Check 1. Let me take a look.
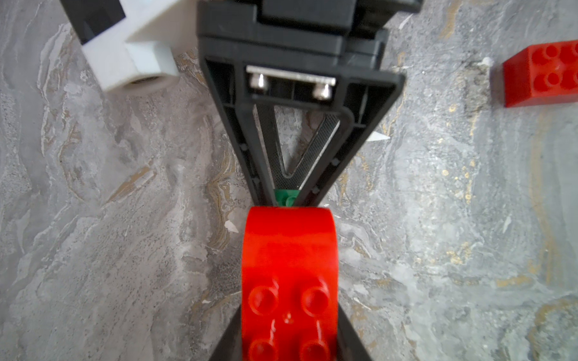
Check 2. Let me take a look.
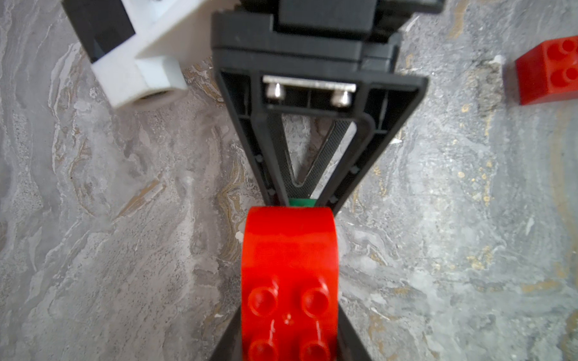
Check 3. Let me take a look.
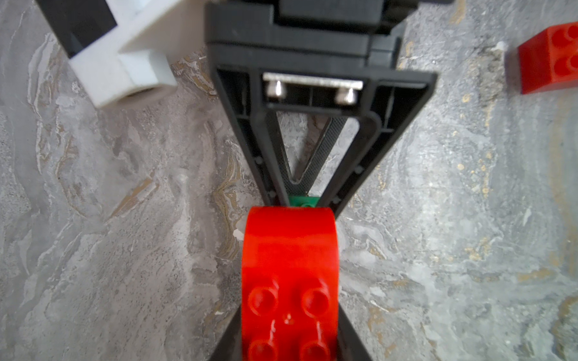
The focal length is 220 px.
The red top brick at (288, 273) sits 7 cm from the camera.
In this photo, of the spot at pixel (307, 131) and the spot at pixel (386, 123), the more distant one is the spot at pixel (307, 131).
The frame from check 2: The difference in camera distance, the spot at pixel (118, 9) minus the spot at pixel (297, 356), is 2 cm.
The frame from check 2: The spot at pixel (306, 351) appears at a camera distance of 7 cm.
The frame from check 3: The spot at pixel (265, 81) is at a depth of 6 cm.
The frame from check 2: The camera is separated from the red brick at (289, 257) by 7 cm.
